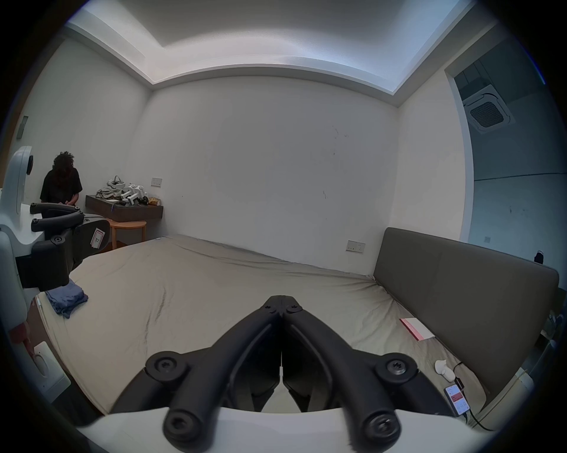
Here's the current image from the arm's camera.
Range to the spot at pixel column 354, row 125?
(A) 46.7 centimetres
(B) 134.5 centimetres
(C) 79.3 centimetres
B
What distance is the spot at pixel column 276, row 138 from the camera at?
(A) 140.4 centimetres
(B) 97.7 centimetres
A
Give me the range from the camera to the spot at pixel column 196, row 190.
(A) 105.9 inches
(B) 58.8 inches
B
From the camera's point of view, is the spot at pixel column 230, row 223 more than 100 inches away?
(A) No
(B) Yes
A
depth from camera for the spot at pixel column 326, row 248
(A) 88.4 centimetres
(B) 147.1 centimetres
B
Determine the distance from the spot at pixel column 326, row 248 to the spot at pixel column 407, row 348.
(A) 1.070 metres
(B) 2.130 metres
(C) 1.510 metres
A
